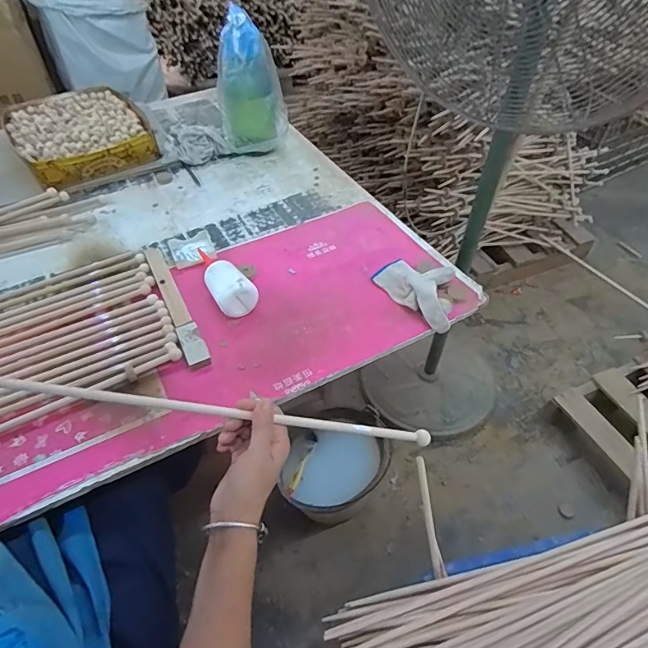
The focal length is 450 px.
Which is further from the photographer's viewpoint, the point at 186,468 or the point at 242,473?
the point at 186,468

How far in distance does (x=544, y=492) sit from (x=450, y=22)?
1.21m

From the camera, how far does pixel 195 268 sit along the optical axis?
79.9cm

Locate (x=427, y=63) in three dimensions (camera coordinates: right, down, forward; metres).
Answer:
(0.274, -0.687, 1.181)

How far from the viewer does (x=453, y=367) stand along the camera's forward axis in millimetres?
1398

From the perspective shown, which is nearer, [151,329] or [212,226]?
[151,329]

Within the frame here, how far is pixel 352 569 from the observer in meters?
1.04

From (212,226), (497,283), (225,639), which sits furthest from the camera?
(497,283)

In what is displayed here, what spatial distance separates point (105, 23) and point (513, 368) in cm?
236.3

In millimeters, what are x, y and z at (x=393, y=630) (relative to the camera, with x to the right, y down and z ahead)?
(97, 424, 619)

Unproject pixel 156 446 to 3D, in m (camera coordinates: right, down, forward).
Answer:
(-0.212, 0.156, 0.568)

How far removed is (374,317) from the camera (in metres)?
0.71

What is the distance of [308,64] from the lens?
1.59 meters

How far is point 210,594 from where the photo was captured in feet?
1.38

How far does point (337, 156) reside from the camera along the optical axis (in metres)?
1.71

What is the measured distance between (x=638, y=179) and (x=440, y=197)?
4.754ft

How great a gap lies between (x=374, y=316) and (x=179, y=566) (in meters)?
0.45

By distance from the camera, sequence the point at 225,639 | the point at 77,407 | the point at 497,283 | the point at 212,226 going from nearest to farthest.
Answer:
the point at 225,639, the point at 77,407, the point at 212,226, the point at 497,283

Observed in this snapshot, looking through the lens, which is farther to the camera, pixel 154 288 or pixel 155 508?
pixel 154 288

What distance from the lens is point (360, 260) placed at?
0.80 m

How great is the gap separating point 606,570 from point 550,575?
3.14 inches

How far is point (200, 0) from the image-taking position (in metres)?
2.23

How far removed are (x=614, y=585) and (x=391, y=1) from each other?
1.36m
